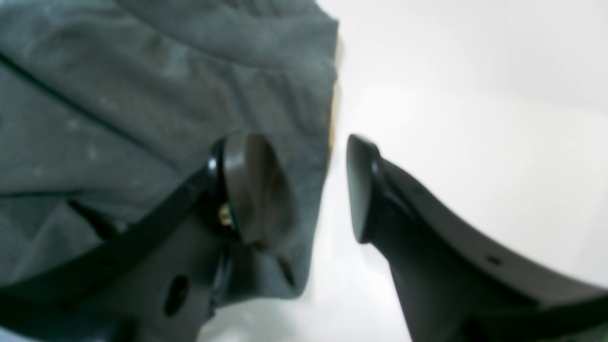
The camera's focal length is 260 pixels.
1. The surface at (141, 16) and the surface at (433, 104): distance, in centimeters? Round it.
15 cm.
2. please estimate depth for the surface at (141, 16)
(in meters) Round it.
0.12 m.
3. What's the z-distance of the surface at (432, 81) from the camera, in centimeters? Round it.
14 cm.
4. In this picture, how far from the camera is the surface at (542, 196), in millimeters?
158 mm.
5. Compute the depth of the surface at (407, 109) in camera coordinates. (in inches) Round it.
5 in.
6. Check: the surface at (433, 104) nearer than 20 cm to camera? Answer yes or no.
Yes.
